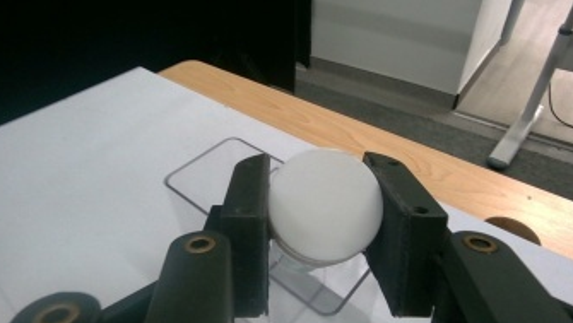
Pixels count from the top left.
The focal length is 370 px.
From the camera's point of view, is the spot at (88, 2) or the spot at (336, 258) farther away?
spot at (88, 2)
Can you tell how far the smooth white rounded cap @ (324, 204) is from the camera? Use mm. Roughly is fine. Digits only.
88
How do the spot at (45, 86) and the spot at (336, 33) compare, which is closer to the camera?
spot at (45, 86)
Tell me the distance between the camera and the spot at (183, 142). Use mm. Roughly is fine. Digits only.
429
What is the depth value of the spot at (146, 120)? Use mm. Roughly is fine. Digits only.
467
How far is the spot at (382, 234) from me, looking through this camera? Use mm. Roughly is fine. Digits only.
87
